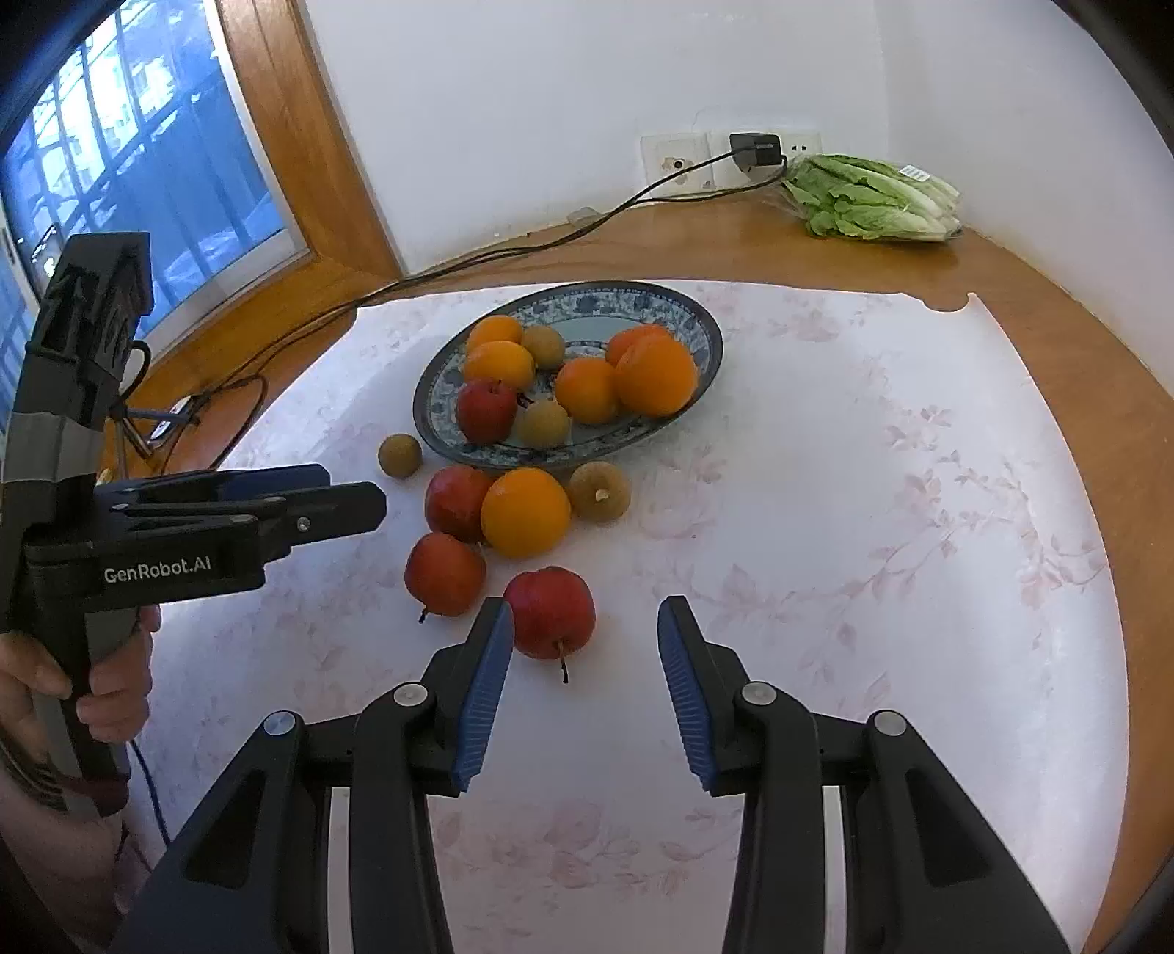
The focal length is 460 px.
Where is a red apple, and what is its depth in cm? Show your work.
Pixel: (486, 405)
Opposite edges: (486, 379), (486, 444)
Span in the image = 444 - 379 = 65 px
Real span ≈ 3.1 cm
Distance from the camera = focal length × real span / span in the image = 460 × 3.1 / 65 = 21.9 cm
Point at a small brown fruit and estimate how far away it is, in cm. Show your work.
Pixel: (601, 492)
Opposite edges: (589, 462), (610, 521)
Span in the image = √((610 - 589)² + (521 - 462)²) = 63 px
Real span ≈ 2.5 cm
Distance from the camera = focal length × real span / span in the image = 460 × 2.5 / 63 = 18.3 cm
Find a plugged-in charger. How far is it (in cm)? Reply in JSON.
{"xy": [756, 150], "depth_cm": 39.2}
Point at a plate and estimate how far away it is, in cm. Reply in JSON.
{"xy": [585, 312], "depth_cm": 29.2}
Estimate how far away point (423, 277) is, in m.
0.470
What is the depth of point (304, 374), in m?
0.368
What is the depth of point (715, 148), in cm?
44.3
